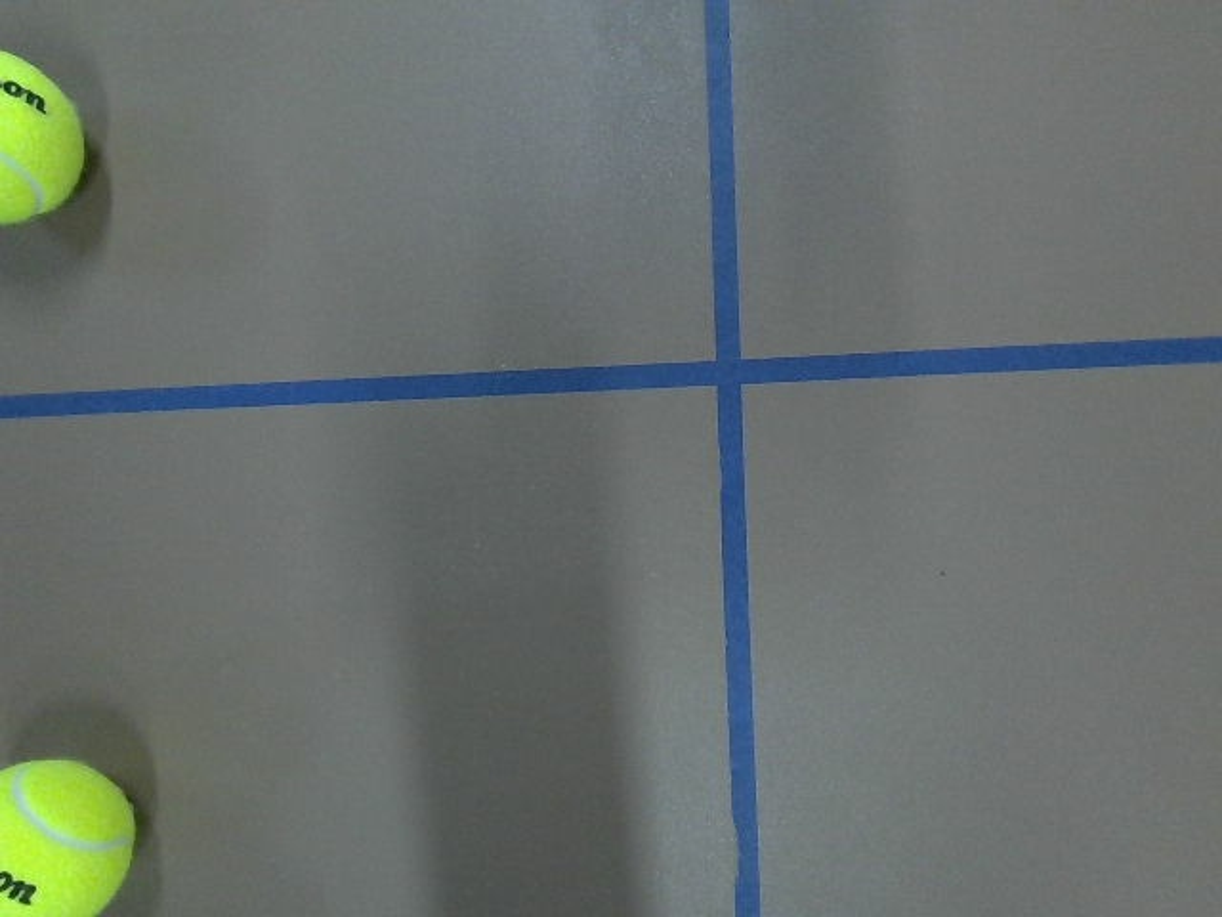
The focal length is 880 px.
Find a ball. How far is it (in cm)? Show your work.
Location: (41, 125)
Edge pixels: (42, 73), (42, 213)
Size in pixels = 213 - 73 = 140 px
Real size ≈ 5.5 cm
Distance = focal length * real size / size in pixels = 880 * 5.5 / 140 = 34.6 cm
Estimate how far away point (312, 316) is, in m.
0.376
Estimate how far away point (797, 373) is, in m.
0.357
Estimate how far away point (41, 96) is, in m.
0.347
